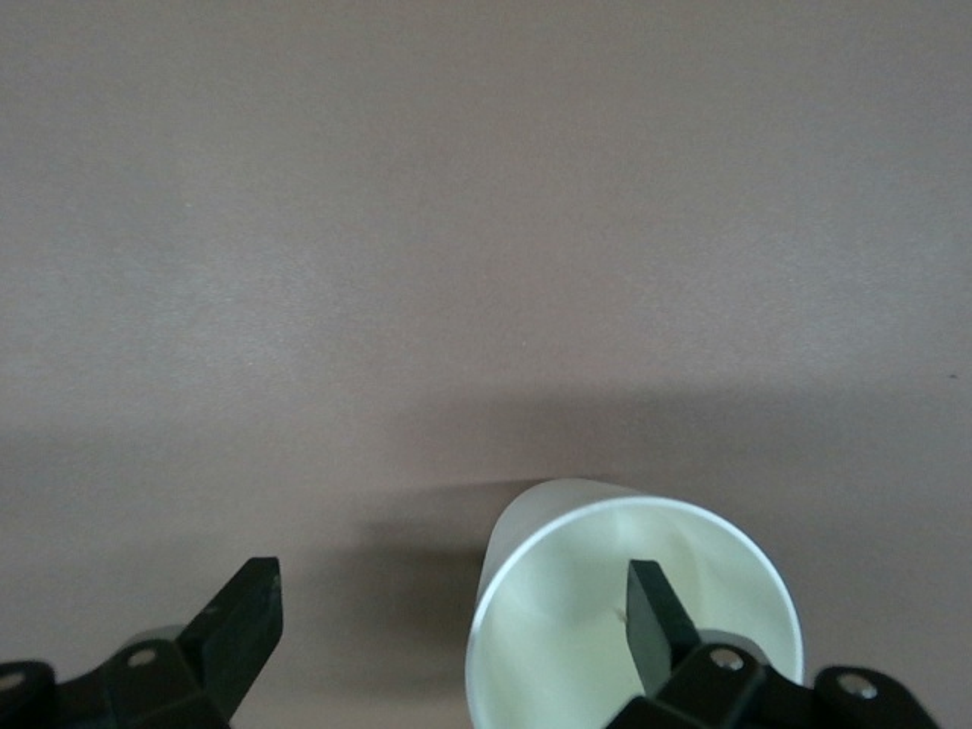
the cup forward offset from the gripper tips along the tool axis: 2.9cm
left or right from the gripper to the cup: right
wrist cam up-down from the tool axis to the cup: 3.6cm down
